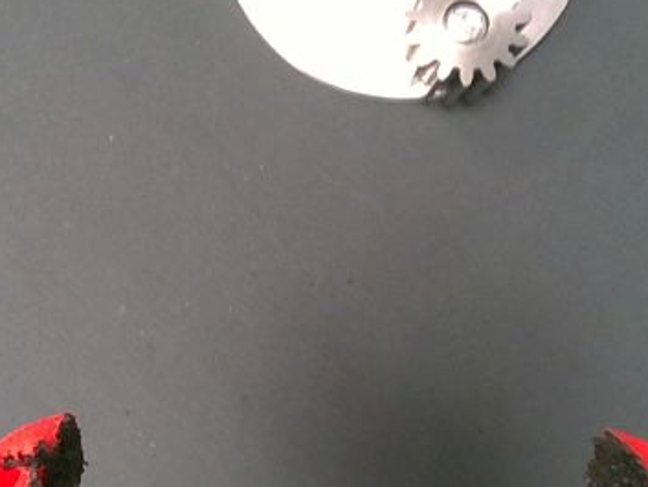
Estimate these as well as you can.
Checking: how far is the spot at x=384, y=85 from my camera right now? Answer in inches. Leave out the unit.
10.5
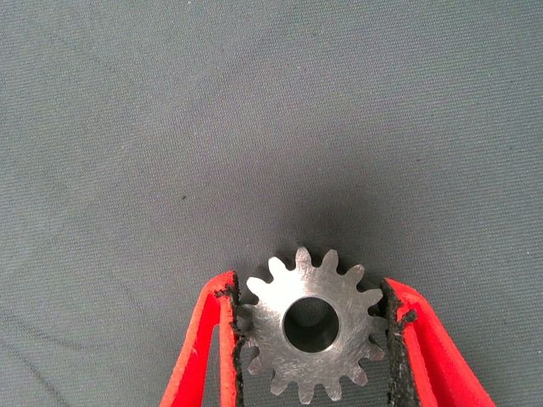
Checking: how far is the spot at x=113, y=226 from my camera right now? Answer in inches. Leave out the unit.
4.6
